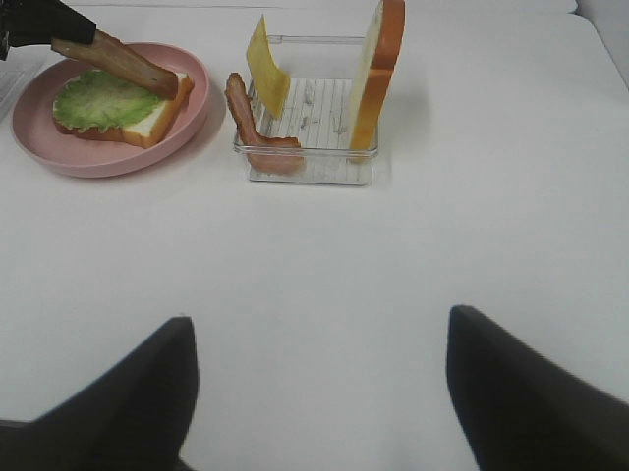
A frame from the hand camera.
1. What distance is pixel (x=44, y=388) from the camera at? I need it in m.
0.357 metres from the camera.
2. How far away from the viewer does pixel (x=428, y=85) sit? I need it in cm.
Maybe 56.9 centimetres.
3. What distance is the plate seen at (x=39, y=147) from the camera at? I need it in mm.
It's about 504 millimetres away.
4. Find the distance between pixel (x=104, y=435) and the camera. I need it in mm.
71 millimetres or so.
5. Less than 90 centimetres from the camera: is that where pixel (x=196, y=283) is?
yes
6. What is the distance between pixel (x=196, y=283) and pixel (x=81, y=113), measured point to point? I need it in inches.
9.5 inches or so.
